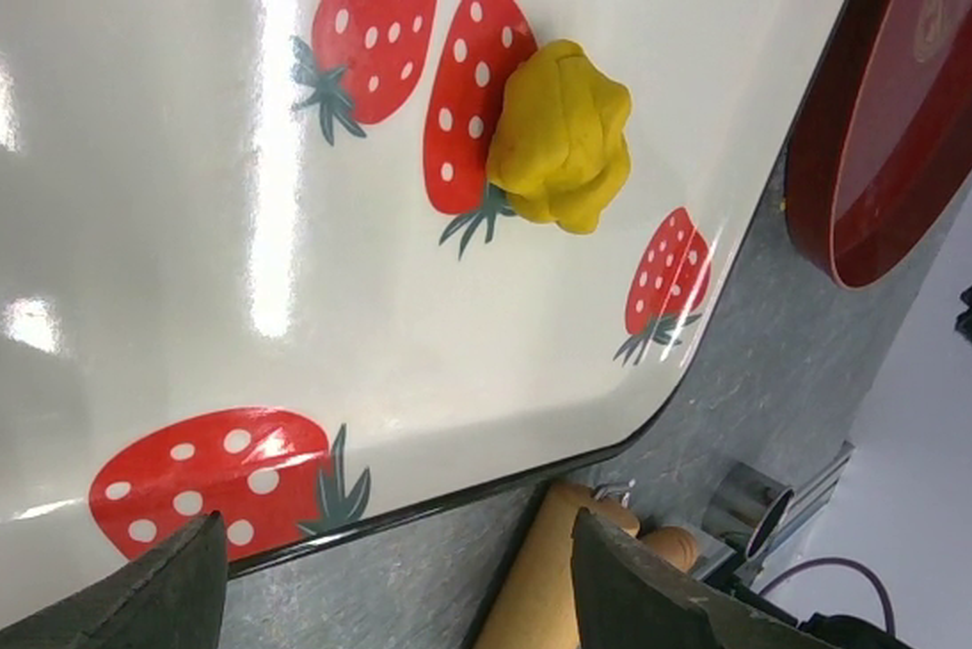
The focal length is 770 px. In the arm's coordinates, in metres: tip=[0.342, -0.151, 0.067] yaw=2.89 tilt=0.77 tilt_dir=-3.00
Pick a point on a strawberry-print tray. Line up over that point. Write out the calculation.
Strawberry-print tray: at (102, 274)
Where the gripper would land: (237, 403)
Offset right in the picture ≈ -0.025 m
Offset up in the picture ≈ 0.041 m
Picture right, in the arm's axes = (cos(yaw), sin(yaw)) = (cos(2.89), sin(2.89)) = (-0.969, 0.249)
Picture up, in the arm's axes = (-sin(yaw), cos(yaw)) = (-0.249, -0.969)
Move = offset right × picture right + offset up × picture up = -0.025 × (-0.969, 0.249) + 0.041 × (-0.249, -0.969) = (0.014, -0.046) m
Target = tip + move = (0.342, -0.151) + (0.014, -0.046) = (0.356, -0.197) m
Distance to move = √(0.014² + (-0.046)²) = 0.048 m
Lined up already (within 0.02 m)? 0.048 ≥ 0.02, so no
